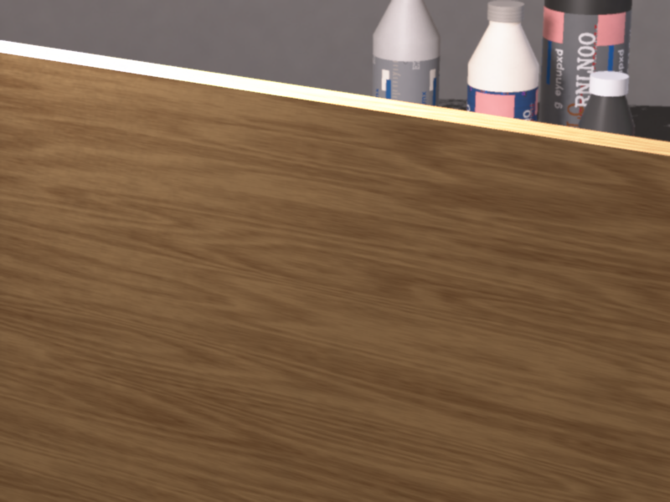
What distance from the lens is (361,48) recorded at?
4766 millimetres

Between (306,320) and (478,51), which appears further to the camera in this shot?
(478,51)

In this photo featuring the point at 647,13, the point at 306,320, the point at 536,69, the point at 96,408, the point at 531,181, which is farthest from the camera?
the point at 647,13

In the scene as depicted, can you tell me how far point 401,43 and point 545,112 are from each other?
14.1cm

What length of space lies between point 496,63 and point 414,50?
0.121 meters

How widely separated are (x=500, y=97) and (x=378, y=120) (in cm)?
69.3

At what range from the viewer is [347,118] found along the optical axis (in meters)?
0.820

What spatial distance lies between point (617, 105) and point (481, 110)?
0.441ft

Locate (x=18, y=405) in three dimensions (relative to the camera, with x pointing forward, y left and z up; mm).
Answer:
(980, 172, -84)

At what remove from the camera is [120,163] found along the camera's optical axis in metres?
0.897

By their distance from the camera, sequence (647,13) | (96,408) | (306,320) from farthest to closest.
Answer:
(647,13) > (96,408) > (306,320)

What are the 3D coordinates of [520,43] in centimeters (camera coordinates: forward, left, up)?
(149.1, -15.3, 17.1)

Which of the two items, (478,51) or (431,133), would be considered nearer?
(431,133)

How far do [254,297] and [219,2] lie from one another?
12.978ft

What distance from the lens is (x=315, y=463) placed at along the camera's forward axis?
88.5cm

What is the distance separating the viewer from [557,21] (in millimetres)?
1558

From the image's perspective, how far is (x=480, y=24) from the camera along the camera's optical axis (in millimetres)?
4716

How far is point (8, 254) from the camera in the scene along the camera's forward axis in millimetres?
953

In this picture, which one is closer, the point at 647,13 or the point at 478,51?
the point at 478,51

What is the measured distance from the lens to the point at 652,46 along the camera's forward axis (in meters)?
4.690

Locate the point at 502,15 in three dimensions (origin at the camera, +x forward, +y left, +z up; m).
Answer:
(1.484, -0.137, 0.193)

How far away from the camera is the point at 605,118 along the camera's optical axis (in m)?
1.410

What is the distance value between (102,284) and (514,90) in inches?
25.32
